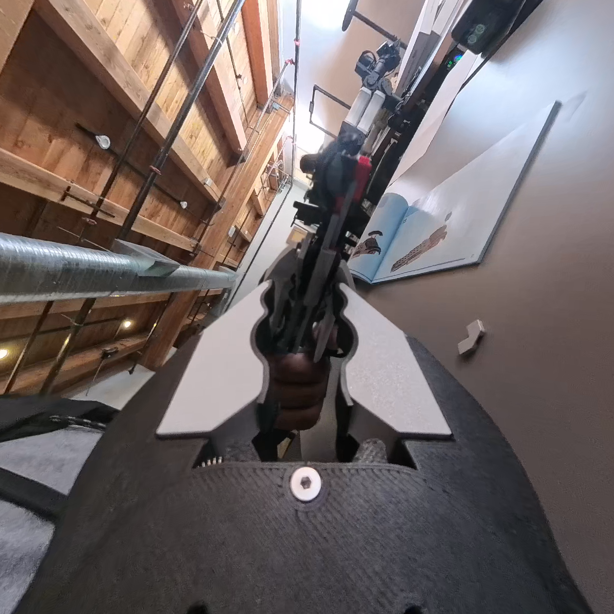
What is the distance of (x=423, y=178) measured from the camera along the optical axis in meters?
0.381

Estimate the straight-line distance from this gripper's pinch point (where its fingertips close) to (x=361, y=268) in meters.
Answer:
0.221

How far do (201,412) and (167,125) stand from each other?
415.6cm

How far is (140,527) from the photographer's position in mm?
44

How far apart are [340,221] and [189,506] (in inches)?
4.76

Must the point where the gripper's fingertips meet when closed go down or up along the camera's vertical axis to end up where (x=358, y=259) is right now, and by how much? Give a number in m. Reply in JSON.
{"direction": "up", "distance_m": 0.051}

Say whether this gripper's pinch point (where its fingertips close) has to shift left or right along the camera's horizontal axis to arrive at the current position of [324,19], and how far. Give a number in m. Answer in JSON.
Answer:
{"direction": "right", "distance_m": 0.259}

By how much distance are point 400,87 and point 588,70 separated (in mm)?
1699

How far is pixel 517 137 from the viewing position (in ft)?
0.653

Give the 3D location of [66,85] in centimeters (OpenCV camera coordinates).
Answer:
(-211.0, -194.2, 225.6)

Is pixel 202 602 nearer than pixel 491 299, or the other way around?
pixel 202 602

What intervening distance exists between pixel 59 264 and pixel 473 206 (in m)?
2.635

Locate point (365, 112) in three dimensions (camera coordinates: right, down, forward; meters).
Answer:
(0.256, -0.856, 1.131)

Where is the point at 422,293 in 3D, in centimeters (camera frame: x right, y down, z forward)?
(10.0, -1.2, 22.3)

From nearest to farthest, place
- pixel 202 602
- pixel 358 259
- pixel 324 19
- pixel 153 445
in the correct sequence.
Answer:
1. pixel 202 602
2. pixel 153 445
3. pixel 358 259
4. pixel 324 19

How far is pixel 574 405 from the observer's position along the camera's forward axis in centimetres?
8.9

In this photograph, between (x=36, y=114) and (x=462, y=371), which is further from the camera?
(x=36, y=114)

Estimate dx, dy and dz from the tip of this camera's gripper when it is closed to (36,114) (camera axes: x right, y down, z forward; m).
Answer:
(-2.274, -1.607, 2.015)

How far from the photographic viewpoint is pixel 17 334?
2.997 m

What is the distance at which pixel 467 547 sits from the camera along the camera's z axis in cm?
4.3

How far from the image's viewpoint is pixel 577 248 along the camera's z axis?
115mm

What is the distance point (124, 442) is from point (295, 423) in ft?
0.533

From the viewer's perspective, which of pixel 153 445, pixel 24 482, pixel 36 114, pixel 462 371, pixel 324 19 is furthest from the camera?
pixel 324 19

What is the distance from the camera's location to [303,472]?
53 mm

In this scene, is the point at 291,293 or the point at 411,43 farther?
the point at 411,43

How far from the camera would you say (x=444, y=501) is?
4.9 cm

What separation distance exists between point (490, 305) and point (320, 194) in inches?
4.45
